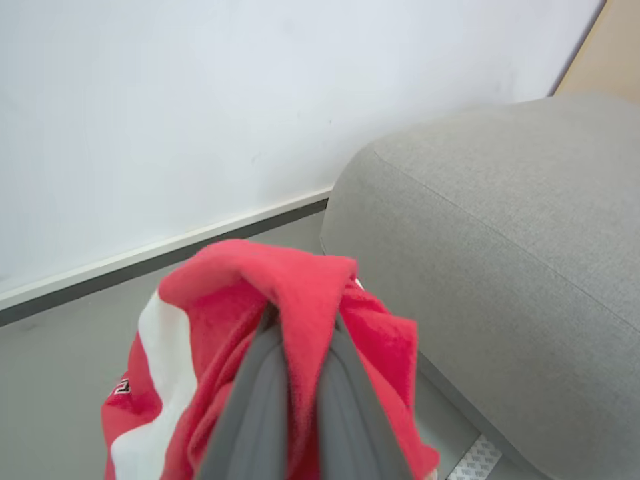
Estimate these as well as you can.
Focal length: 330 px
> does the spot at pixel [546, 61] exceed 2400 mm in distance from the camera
No
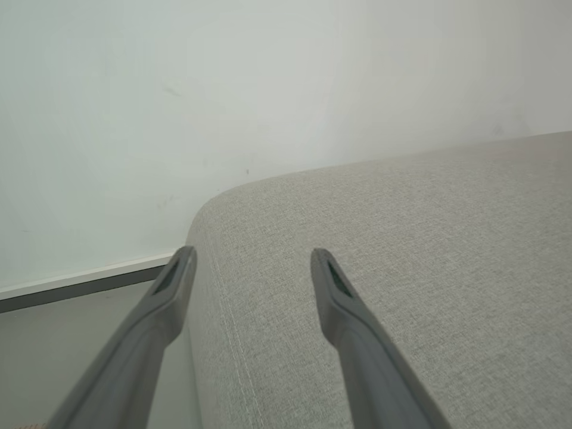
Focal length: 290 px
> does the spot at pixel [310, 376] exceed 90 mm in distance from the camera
Yes
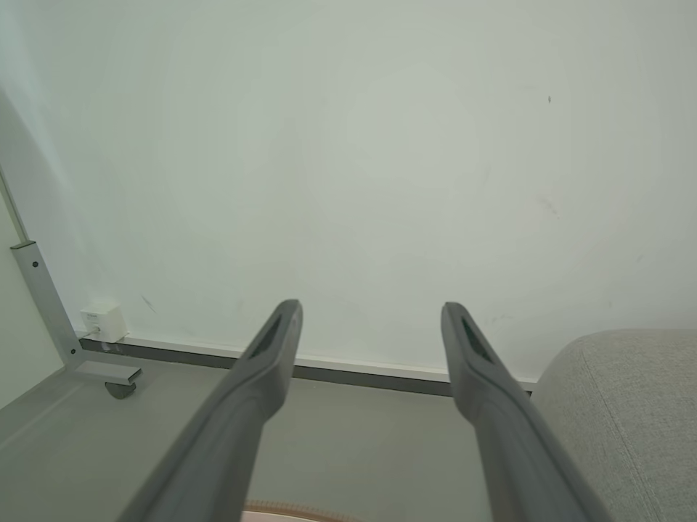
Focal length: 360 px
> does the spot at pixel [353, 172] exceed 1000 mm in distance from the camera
No
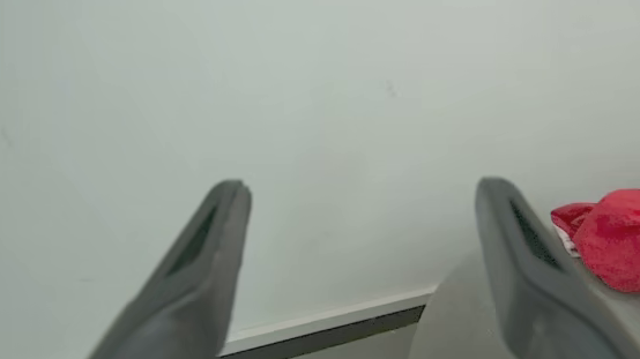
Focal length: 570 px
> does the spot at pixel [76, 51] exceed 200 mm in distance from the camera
Yes
